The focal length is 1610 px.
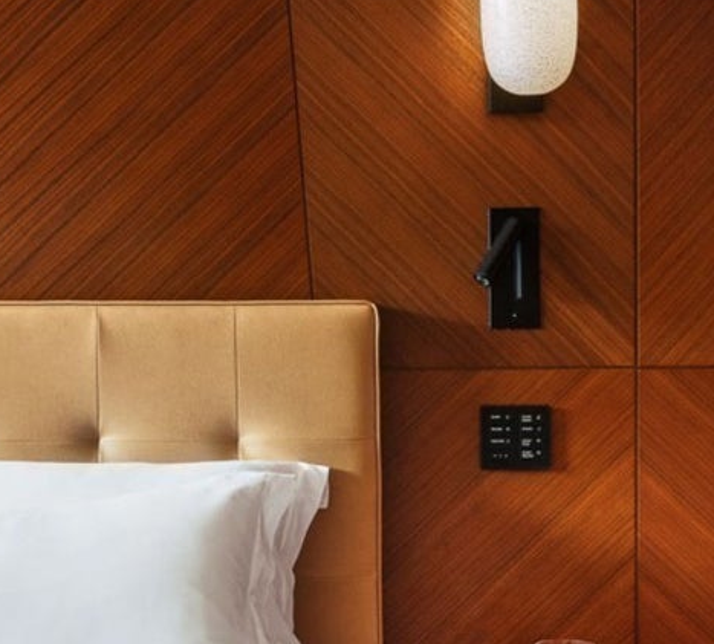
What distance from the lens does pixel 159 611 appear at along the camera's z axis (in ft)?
7.55

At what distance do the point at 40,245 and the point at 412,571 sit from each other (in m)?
0.83

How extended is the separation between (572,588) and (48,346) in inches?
37.7

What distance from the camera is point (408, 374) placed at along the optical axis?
2731 mm

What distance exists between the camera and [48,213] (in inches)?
106

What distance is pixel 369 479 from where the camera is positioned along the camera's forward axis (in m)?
2.66

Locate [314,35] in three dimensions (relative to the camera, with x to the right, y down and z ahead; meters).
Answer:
(-0.07, -0.48, 2.70)

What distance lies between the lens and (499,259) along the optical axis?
268 cm

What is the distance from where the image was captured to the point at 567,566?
2736mm

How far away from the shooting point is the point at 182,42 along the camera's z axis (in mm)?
2695

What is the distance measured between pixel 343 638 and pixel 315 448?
1.01ft

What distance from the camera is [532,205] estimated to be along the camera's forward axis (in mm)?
2715

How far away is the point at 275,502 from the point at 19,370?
48 cm

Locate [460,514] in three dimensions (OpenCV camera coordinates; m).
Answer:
(0.17, 0.32, 2.73)

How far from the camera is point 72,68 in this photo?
8.83ft

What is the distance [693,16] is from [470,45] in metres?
0.38

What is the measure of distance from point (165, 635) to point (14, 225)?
0.80 meters

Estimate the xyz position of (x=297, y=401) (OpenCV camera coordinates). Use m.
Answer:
(-0.10, 0.13, 2.64)
